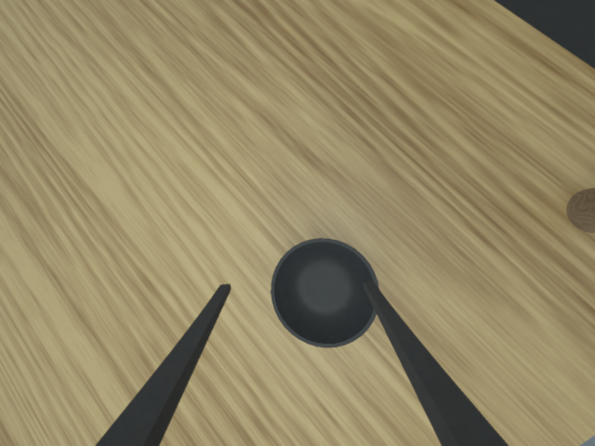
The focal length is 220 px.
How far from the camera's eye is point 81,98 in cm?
25.4

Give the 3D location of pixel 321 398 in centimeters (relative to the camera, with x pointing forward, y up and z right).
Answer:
(19.0, -15.5, 2.1)

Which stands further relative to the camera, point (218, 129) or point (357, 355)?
point (218, 129)

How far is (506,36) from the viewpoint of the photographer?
17.5cm

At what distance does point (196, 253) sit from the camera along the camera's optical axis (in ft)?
0.716

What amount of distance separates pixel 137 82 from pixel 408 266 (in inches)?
13.37

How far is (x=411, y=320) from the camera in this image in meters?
0.180

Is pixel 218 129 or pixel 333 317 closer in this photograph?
pixel 333 317

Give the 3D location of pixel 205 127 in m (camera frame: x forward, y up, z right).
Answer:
(0.222, 0.098, -0.095)

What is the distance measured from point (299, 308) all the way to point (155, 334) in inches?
6.22

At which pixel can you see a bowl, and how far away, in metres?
[323, 293], 0.190 metres

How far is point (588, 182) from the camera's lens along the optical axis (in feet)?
0.530

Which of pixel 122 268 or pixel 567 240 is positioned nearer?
pixel 567 240

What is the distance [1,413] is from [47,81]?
0.404 m

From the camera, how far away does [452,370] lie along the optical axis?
0.567ft

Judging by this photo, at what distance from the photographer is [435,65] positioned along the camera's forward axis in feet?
0.605

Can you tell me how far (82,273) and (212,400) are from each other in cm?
20.0

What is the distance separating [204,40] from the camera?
22.7 cm
